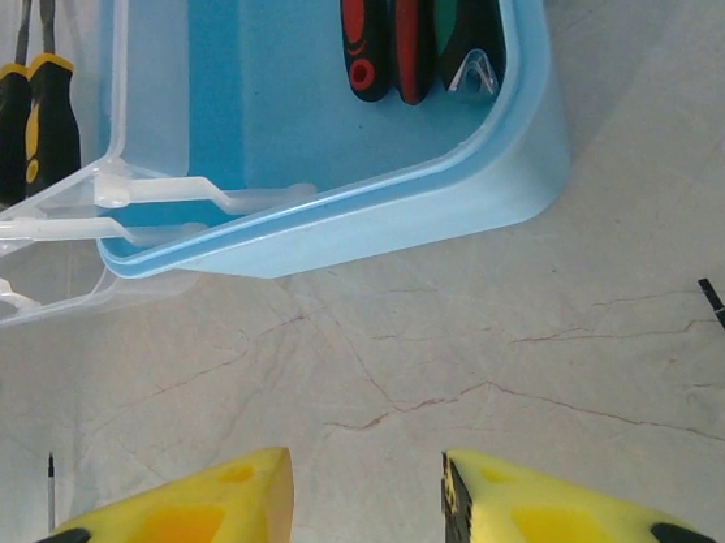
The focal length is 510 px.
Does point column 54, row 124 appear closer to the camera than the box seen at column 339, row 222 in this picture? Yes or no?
No
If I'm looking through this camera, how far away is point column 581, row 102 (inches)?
6.4 in
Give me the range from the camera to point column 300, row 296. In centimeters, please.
21.6 cm
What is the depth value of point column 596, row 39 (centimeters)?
16.4 cm
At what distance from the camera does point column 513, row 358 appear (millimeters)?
164 mm
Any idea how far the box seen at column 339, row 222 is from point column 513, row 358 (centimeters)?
7.6 cm
